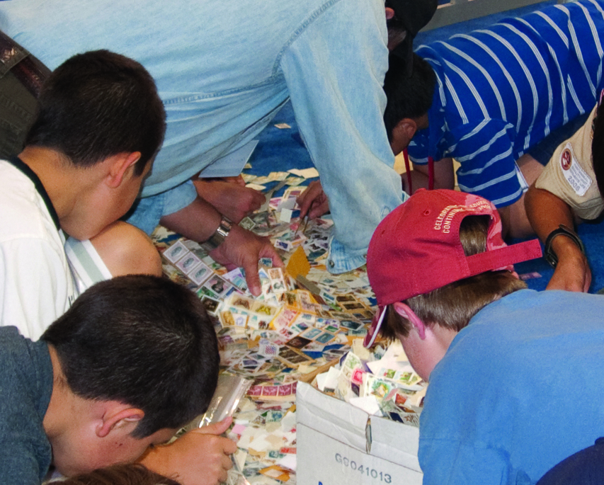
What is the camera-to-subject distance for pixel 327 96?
234 cm

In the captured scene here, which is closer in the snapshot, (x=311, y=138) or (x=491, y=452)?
(x=491, y=452)

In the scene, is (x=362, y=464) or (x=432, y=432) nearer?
(x=432, y=432)

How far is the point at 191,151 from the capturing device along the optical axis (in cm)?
253

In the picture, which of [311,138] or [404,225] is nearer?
[404,225]

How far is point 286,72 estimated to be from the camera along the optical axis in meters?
2.40

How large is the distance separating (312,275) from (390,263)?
133 centimetres

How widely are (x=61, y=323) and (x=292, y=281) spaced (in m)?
1.25

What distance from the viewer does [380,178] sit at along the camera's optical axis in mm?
2410

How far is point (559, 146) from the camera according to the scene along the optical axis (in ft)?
8.88

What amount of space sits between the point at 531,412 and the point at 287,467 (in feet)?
2.97

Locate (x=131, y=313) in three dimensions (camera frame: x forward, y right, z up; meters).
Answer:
(1.56, -0.26, -0.11)

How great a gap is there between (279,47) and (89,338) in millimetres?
1037

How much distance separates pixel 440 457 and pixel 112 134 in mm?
934

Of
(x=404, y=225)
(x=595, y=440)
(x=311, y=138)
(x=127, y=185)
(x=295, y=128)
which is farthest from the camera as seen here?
(x=295, y=128)

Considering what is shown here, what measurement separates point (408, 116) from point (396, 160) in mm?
914

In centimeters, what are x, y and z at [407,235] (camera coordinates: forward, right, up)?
(161, 16, 1)

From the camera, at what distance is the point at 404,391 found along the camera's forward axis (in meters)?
2.16

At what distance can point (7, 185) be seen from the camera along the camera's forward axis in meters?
1.87

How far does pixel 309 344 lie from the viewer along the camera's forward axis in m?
2.57

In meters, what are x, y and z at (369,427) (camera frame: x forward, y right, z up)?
(1.76, 0.12, -0.32)

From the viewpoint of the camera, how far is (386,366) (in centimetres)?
222

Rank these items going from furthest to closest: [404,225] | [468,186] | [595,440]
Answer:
[468,186] > [404,225] > [595,440]
